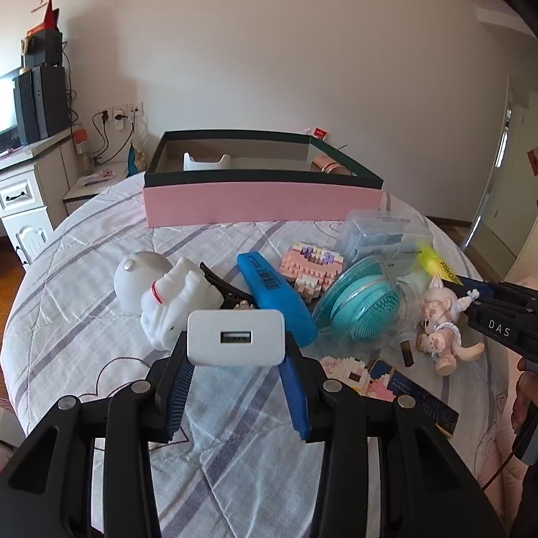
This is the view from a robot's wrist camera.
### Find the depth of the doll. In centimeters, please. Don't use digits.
Thirteen centimetres

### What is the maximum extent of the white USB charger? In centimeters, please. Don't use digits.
Four centimetres

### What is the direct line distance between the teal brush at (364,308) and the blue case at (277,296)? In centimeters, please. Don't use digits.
Five centimetres

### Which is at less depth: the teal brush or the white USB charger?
The white USB charger

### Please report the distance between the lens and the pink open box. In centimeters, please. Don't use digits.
Twenty-six centimetres

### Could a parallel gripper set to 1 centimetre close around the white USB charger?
No

